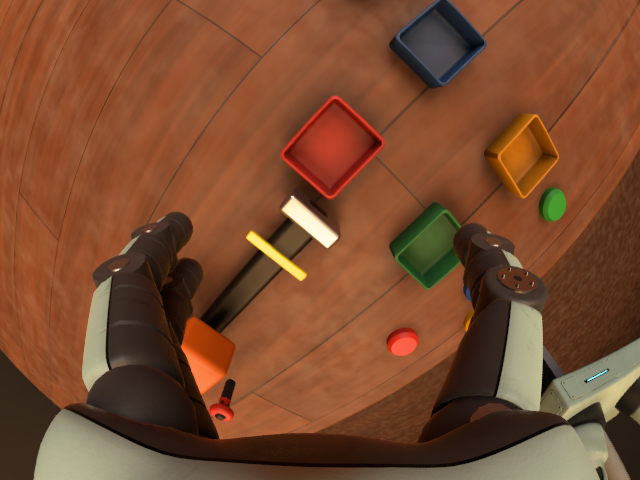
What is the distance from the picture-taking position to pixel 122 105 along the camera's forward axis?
22.5 cm

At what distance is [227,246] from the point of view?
0.950 ft

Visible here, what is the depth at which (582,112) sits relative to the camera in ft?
0.684

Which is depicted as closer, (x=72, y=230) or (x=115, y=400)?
(x=115, y=400)

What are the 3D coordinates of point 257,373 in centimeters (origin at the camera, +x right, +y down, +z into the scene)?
(-9.2, 19.7, 37.3)

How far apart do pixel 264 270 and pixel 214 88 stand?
0.186m

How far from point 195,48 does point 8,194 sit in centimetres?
44.1

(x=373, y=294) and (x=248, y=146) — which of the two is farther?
(x=373, y=294)

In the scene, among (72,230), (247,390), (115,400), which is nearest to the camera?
(115,400)

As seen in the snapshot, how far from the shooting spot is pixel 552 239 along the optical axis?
0.910 feet

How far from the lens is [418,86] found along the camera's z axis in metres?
0.220

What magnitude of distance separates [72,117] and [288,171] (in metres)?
0.291

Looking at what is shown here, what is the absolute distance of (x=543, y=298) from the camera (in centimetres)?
7.3

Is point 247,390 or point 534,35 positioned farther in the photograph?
point 247,390

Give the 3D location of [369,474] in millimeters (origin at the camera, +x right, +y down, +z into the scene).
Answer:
(5, 26, 23)

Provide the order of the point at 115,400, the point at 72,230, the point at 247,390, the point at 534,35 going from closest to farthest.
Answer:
the point at 115,400, the point at 534,35, the point at 72,230, the point at 247,390

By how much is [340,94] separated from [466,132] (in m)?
0.128

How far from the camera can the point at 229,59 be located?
0.213 metres

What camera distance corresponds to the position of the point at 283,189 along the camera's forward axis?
0.264m

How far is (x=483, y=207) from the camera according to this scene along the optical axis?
26.5cm

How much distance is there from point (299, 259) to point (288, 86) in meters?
0.173

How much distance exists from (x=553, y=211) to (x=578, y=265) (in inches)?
64.22

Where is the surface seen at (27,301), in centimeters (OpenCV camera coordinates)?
(-63.9, 13.4, 35.7)
